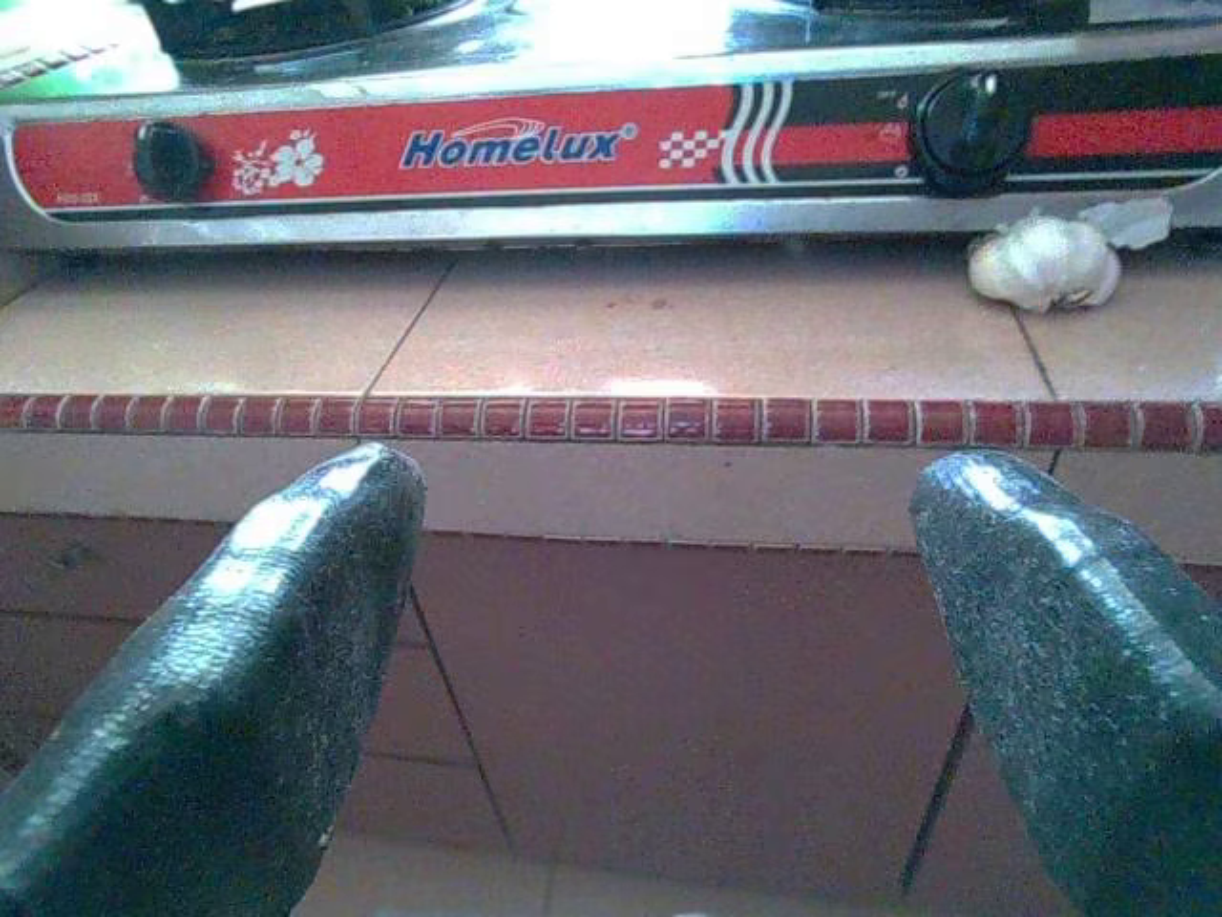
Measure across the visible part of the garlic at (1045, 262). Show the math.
Real size ≈ 3.8 cm
Edges: (1045, 216), (1045, 310)
Size in pixels = 310 − 216 = 94 px
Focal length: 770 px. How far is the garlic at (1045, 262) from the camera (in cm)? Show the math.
Distance = focal length × real size ÷ size in pixels = 770 × 3.8 ÷ 94 = 31.1 cm
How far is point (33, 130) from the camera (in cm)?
42.7
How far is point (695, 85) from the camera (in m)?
0.346
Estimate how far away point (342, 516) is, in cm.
7.6
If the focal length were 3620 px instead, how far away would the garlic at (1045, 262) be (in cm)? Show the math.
Distance = focal length × real size ÷ size in pixels = 3620 × 3.8 ÷ 94 = 146.3 cm
